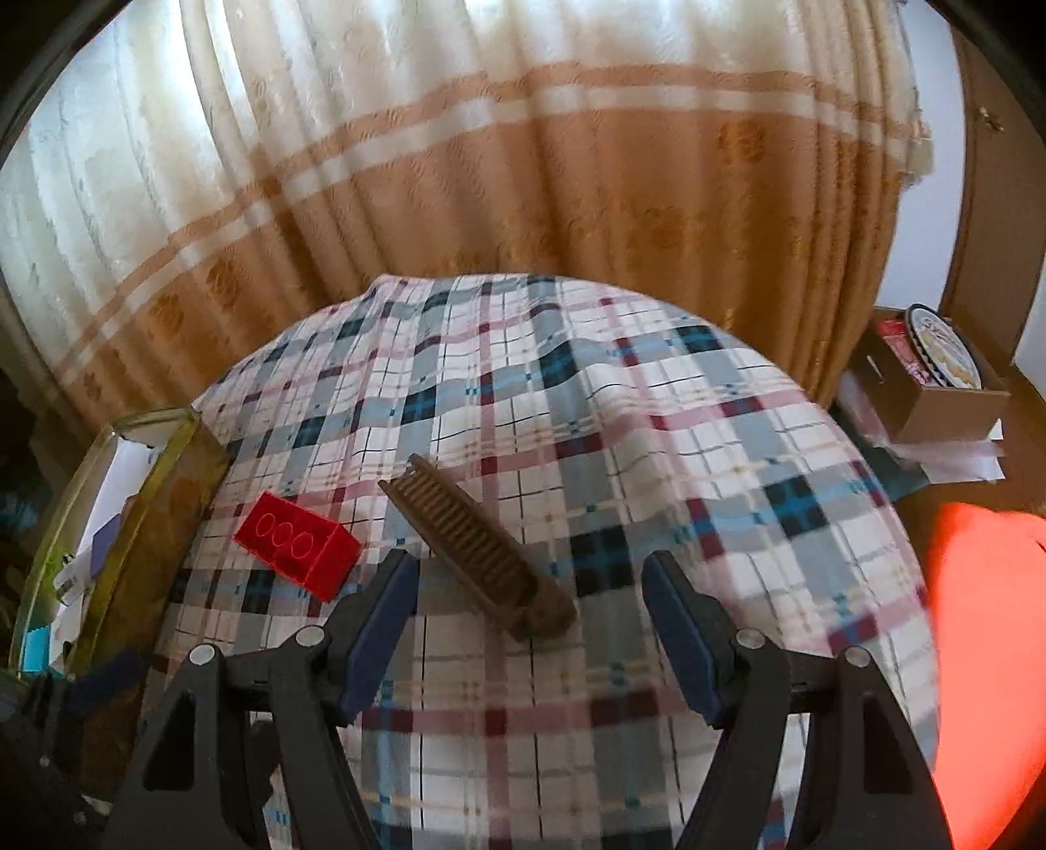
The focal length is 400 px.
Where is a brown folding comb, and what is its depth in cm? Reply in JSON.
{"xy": [528, 603], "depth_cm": 12.2}
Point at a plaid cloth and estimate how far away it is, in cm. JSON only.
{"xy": [615, 429], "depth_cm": 17.1}
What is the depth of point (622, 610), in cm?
12.5
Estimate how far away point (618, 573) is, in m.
0.134
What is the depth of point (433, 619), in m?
0.138
